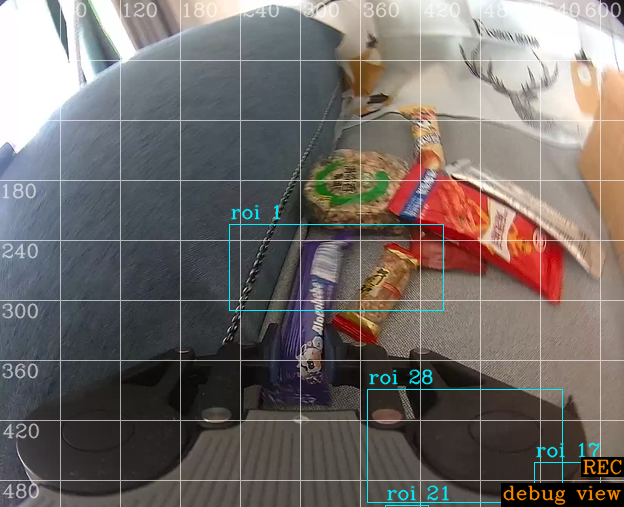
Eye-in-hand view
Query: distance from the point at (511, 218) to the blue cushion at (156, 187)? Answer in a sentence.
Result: It's about 23.2 centimetres.
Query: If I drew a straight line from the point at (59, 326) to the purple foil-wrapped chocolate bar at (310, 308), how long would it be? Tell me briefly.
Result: Around 11.9 centimetres.
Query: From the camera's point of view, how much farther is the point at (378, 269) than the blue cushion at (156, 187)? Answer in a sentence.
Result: It's 7.7 centimetres deeper.
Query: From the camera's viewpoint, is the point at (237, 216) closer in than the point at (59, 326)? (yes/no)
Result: No.
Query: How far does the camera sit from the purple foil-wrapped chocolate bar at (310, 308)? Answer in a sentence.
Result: I'd say 15.3 centimetres.
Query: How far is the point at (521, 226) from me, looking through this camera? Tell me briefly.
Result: Somewhere near 17.4 centimetres.
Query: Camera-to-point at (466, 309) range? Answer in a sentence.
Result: I'd say 16.1 centimetres.
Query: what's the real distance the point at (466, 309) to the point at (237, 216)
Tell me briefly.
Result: Estimated: 14.9 centimetres.
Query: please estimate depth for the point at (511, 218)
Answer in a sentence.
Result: The point at (511, 218) sits about 17.9 centimetres away.
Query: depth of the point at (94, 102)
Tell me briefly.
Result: Maybe 9.5 centimetres.
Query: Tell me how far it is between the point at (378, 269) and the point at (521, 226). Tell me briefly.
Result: Roughly 12.4 centimetres in a straight line.
